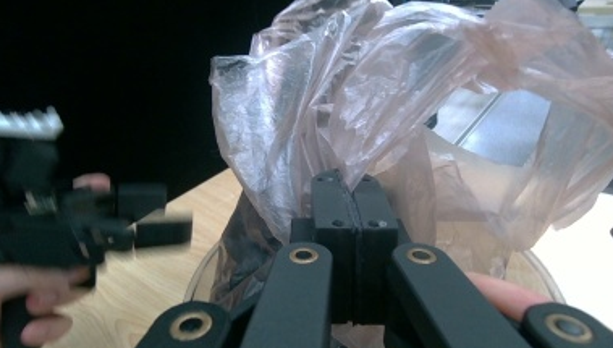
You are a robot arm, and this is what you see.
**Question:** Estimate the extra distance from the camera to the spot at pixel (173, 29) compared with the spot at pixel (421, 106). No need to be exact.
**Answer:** That's about 945 mm.

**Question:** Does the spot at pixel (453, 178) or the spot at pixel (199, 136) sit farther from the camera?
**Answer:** Probably the spot at pixel (199, 136).

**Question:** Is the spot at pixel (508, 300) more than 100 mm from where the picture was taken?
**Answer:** nope

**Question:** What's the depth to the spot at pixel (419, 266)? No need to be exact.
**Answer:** Roughly 67 mm from the viewpoint.

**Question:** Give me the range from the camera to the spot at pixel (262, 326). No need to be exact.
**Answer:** The depth is 53 mm.

